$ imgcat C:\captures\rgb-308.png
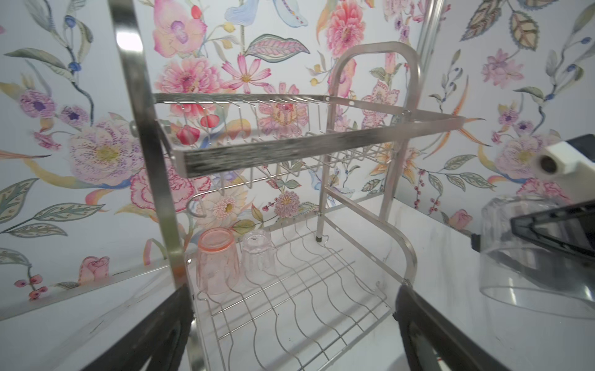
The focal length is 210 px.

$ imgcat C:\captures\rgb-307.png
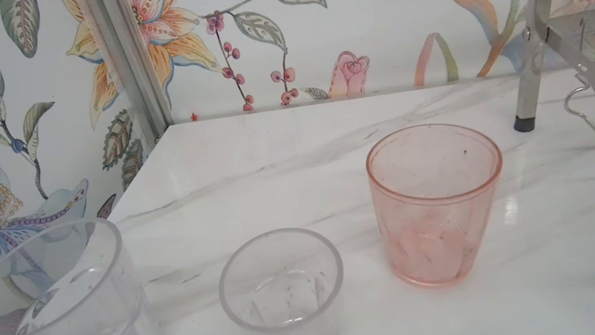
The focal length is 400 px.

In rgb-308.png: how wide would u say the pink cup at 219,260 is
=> 6.7 cm
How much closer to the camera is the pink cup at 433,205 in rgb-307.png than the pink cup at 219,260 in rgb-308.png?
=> 11.8 cm
